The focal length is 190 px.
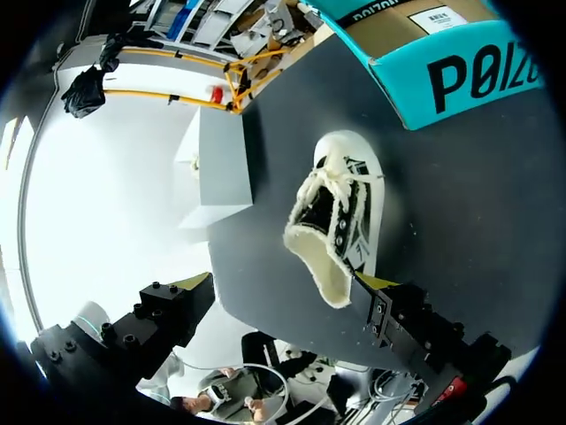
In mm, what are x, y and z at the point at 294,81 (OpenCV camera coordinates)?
(22, -296, 354)

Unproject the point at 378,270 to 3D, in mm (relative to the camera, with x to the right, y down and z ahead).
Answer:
(140, 90, 245)

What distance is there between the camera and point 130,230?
1100 millimetres

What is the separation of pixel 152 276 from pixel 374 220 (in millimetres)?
1577

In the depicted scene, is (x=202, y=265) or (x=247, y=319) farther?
(x=202, y=265)

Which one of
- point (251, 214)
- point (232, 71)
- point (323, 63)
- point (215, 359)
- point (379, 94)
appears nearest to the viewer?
point (379, 94)

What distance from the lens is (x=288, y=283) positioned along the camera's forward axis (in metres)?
0.391

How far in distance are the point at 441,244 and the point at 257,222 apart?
0.399m

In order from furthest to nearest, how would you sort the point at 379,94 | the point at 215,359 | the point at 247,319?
the point at 215,359
the point at 247,319
the point at 379,94

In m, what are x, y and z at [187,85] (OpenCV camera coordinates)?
(-1.159, -1.486, 1.635)

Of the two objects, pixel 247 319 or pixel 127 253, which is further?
pixel 127 253

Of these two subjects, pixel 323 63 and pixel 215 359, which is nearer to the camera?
pixel 323 63

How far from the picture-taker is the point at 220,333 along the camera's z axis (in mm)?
1390

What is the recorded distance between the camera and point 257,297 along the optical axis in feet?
1.606

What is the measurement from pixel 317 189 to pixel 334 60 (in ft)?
0.909

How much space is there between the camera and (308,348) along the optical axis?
0.348m

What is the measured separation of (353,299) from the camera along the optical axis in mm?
101

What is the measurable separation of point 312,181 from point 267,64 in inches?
75.84

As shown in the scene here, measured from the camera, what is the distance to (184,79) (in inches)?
59.68

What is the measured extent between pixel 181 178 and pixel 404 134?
0.784 meters

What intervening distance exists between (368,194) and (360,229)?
46mm

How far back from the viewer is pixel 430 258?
0.609ft

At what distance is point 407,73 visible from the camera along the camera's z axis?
3.74 inches
